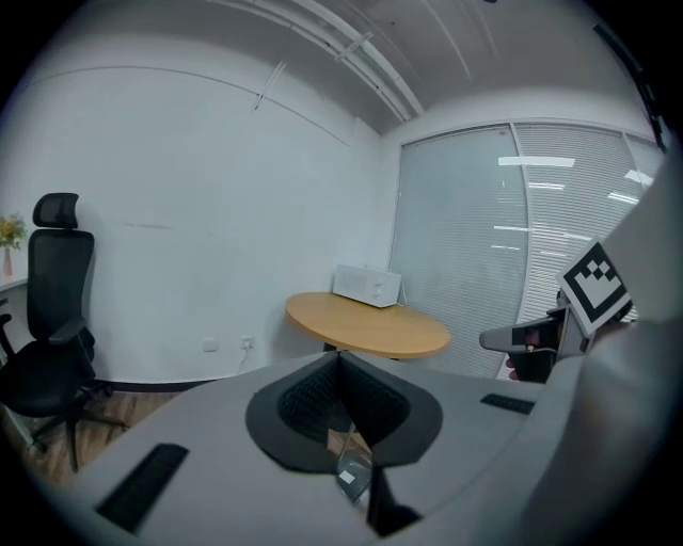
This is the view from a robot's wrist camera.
Query: What's the distance from my viewpoint to the spot at column 388, row 304?
Result: 1154 millimetres
Query: What's the depth to the spot at column 299, row 209?
Result: 1102 millimetres
Query: Looking at this photo, what's the depth of the spot at column 291, row 197?
Result: 1050 millimetres
Query: Now find how far the spot at column 191, row 295 is from the spot at column 331, row 164.
Result: 1403 millimetres
Query: Does the spot at column 286, row 292 lie beyond 2000 millimetres of the camera? Reply YES or NO.
Result: NO
Query: Is the spot at column 191, row 295 nearer the camera than the spot at column 331, row 164, or is it the reverse?
Result: the spot at column 191, row 295
Query: what is distance of the spot at column 208, row 266 to the camera
Result: 767 millimetres
